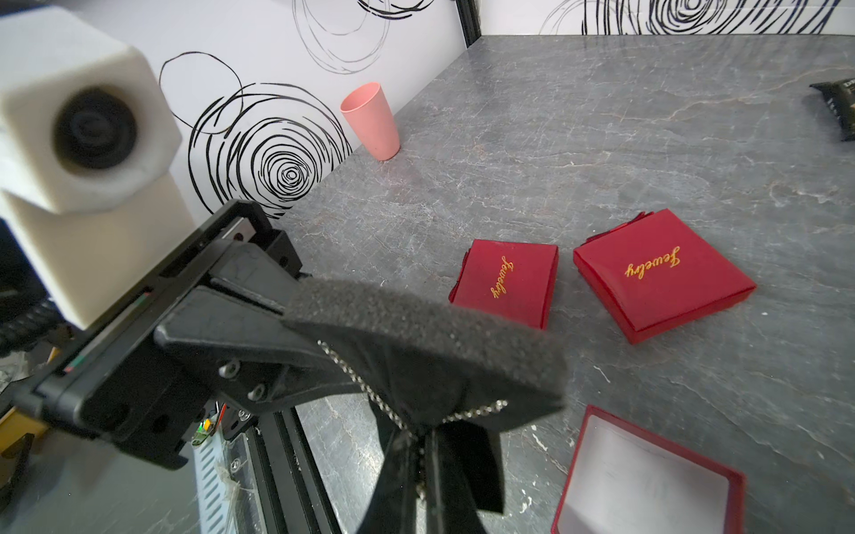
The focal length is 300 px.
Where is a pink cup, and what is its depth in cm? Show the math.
Location: (366, 110)
Opposite edges: (355, 132), (392, 114)
Apparent size = sqrt((392 - 355)**2 + (132 - 114)**2) = 41 px
Actual size ~ 6.9 cm
Depth = focal length * actual size / apparent size = 300 * 6.9 / 41 = 50.5 cm
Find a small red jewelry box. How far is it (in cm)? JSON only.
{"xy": [642, 486], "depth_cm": 20.3}
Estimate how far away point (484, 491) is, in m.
0.087
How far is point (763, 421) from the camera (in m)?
0.197
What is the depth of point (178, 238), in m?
0.123
